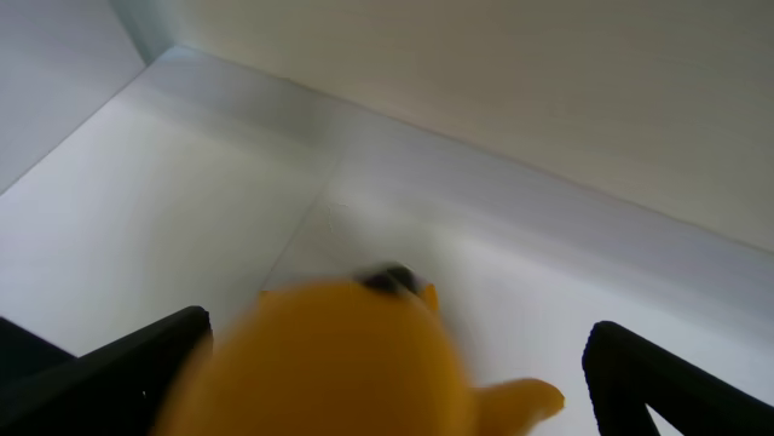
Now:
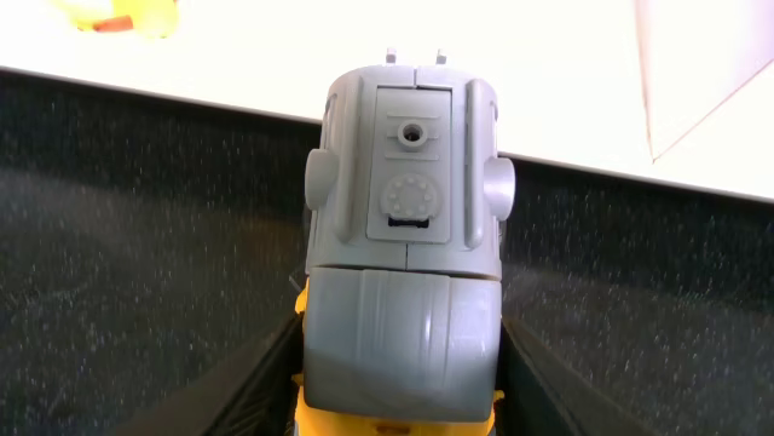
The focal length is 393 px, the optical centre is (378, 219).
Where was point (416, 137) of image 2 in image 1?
moved
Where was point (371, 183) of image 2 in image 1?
out of view
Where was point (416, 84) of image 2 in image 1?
moved
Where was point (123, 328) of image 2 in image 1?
out of view
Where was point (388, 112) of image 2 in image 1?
moved
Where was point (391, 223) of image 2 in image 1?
moved
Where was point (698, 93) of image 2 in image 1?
out of view
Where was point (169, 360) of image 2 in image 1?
out of view
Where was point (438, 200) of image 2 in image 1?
moved
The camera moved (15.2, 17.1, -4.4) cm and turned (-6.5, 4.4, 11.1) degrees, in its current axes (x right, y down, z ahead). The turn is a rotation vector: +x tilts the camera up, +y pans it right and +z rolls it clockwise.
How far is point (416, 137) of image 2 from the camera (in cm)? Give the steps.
Match in image 1: it moved, so can't triangulate
Depth by eye ≈ 8.8 cm
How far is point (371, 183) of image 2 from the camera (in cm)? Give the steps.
Match in image 1: out of view, so can't triangulate
Depth by eye ≈ 8.3 cm
